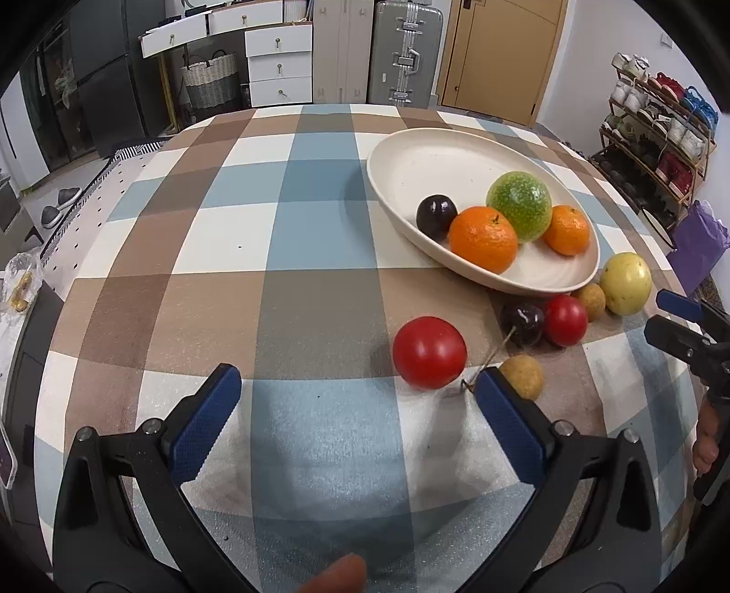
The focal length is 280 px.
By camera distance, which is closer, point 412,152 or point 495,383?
point 495,383

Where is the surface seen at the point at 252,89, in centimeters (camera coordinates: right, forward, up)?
(-62.7, 130.1, 118.6)

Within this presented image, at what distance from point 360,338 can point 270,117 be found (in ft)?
1.068

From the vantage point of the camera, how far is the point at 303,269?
0.536 ft

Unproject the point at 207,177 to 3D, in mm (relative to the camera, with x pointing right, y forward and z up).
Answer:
(-140, 222, 102)

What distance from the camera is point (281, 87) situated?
132.0 centimetres

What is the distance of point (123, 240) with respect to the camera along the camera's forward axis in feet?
0.565

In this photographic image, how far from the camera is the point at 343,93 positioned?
1.384 m

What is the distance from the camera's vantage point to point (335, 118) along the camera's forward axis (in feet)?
1.011

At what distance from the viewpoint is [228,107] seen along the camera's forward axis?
1379 millimetres

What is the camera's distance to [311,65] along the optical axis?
4.008ft

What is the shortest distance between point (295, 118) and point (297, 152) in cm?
10.0

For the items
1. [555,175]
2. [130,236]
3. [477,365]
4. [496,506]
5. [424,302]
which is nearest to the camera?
[496,506]

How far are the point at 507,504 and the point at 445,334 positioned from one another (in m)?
0.093

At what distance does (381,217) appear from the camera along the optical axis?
19.5 centimetres

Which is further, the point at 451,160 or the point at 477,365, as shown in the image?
the point at 451,160

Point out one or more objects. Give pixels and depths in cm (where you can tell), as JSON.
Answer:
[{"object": "green round fruit", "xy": [520, 205], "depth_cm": 15.0}, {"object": "dark cherry", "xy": [523, 322], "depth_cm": 12.7}, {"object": "red tomato", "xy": [429, 352], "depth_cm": 10.8}, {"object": "shoe rack", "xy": [657, 137]}, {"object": "large yellow fruit", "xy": [626, 284]}, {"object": "cream oval bowl", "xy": [411, 151], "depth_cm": 23.6}]

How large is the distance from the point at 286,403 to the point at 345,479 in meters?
0.043
